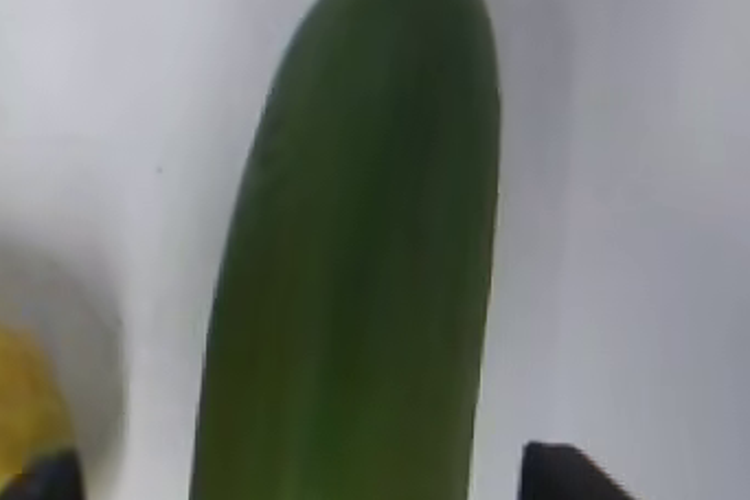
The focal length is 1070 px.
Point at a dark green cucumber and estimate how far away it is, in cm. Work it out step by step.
Location: (343, 356)
Opposite edges: (203, 393), (471, 420)
Apparent size = √((471 - 203)² + (420 - 393)²) = 269 px
Real size ≈ 4.6 cm
Depth = focal length × real size / apparent size = 1070 × 4.6 / 269 = 18.3 cm
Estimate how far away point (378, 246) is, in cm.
17.3
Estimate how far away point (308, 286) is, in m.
0.172
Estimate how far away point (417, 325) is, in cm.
17.4
